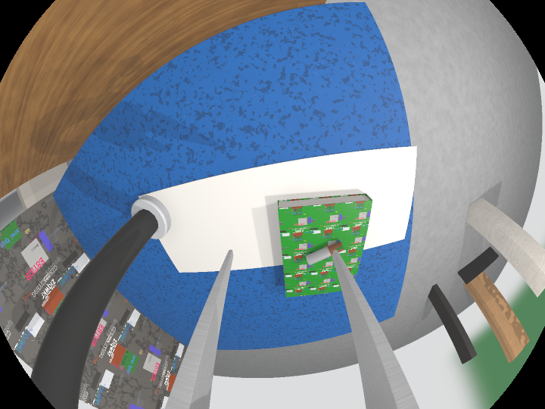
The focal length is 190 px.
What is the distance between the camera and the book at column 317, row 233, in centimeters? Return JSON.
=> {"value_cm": 29.5}
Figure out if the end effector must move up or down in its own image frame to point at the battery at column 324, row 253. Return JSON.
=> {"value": "down"}
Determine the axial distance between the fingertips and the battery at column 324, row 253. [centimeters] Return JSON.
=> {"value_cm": 12.0}
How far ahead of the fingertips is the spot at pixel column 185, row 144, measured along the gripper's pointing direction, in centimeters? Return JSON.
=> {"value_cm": 17.0}
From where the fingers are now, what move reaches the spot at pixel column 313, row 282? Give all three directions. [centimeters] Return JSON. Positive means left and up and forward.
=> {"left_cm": -7.6, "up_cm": -20.5, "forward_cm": 13.5}
